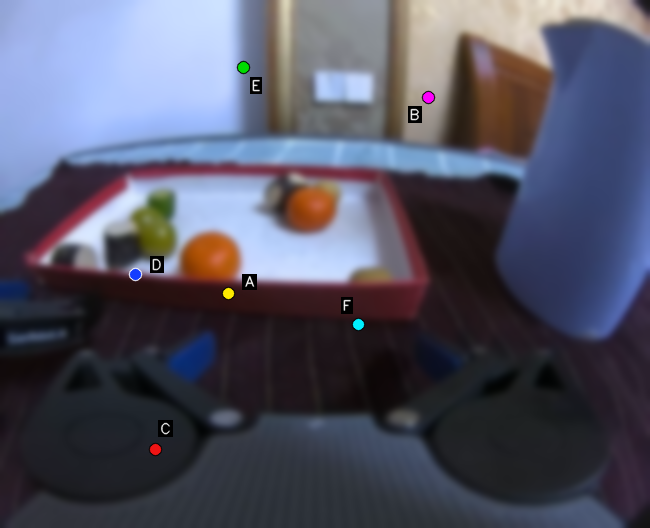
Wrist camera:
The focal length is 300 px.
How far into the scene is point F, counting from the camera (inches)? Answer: 7.2 in
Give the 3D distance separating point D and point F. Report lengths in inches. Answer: 5.7 in
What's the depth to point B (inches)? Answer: 34.1 in
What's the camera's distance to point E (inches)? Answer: 30.3 in
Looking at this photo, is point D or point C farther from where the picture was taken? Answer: point D
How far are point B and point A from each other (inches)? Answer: 39.0 in
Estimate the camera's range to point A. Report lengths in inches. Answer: 6.8 in
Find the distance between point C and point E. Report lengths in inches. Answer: 38.2 in
